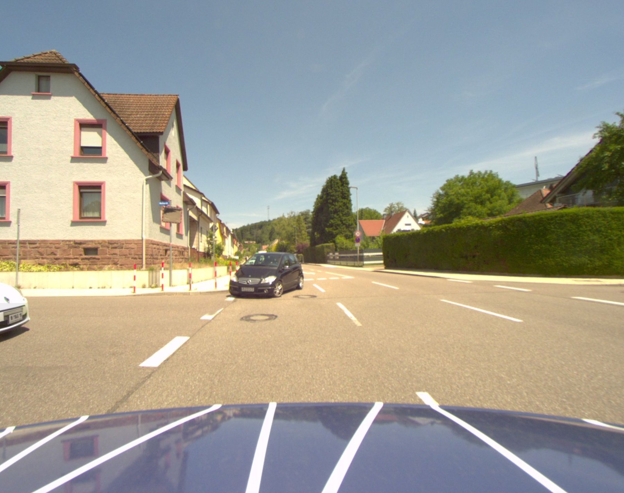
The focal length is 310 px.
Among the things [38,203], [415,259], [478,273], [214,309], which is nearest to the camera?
[214,309]

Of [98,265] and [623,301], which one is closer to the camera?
[623,301]

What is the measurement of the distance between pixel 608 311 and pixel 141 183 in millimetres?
15596

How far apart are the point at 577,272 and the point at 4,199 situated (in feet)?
80.5

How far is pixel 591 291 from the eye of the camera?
11.8 meters

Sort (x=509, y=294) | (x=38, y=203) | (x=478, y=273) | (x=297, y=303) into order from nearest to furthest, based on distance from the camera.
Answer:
(x=297, y=303) → (x=509, y=294) → (x=38, y=203) → (x=478, y=273)

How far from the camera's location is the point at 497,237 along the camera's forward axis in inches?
647

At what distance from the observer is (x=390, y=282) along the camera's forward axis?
15603 mm

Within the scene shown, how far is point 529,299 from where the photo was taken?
10073 mm

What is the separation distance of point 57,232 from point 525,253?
68.4ft

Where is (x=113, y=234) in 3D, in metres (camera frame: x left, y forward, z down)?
(8.67, 12.58, -0.53)

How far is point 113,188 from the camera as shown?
41.5ft

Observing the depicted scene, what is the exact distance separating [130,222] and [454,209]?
5944 centimetres

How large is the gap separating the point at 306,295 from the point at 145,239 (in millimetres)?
7436

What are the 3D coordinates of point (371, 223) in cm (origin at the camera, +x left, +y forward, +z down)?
(-1146, 6619, -458)

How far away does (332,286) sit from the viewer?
47.4 feet

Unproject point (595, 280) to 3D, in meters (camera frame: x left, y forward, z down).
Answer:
(-11.64, 14.78, 1.40)

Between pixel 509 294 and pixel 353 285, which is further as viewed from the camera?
pixel 353 285

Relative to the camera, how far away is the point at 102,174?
1255 cm

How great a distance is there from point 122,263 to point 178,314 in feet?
22.1

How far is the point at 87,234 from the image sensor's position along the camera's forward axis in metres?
12.4

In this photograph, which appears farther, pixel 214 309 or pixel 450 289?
pixel 450 289

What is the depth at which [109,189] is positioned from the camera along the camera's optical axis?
41.3 feet
